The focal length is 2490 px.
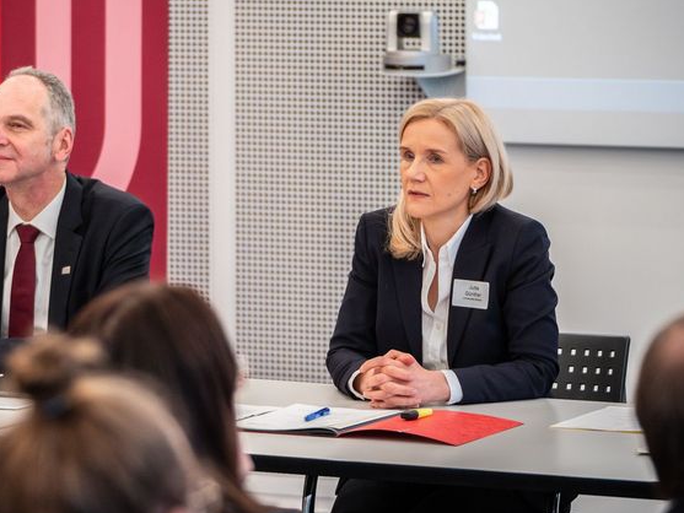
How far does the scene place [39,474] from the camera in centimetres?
221

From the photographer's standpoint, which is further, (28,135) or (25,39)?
(25,39)

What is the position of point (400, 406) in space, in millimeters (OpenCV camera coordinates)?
(146, 372, 6161)

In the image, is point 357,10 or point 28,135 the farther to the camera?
point 357,10

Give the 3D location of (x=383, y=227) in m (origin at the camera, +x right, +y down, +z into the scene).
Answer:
(0.12, -0.08, 7.25)

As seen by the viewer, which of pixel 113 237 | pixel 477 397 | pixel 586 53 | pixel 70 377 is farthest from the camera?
pixel 586 53

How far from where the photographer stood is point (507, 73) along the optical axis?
968 cm

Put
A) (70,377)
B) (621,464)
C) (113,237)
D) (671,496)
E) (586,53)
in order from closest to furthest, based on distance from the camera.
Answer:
(70,377), (671,496), (621,464), (113,237), (586,53)

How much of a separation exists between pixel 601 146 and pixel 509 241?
2.89 metres

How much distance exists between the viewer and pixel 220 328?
3380 millimetres

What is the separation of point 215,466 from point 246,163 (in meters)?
7.34

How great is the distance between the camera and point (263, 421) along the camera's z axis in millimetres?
5740

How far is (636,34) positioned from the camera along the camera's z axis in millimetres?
9502

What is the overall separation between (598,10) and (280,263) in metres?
1.90

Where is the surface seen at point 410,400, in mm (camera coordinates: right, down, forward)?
(169, 355, 6139)

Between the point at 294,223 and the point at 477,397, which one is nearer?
the point at 477,397

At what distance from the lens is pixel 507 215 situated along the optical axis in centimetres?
710

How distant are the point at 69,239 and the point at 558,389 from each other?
5.10ft

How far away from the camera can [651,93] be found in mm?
9504

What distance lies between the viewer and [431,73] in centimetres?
958

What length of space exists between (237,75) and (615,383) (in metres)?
3.85

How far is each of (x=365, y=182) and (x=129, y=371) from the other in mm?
7233

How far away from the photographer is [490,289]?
6862mm
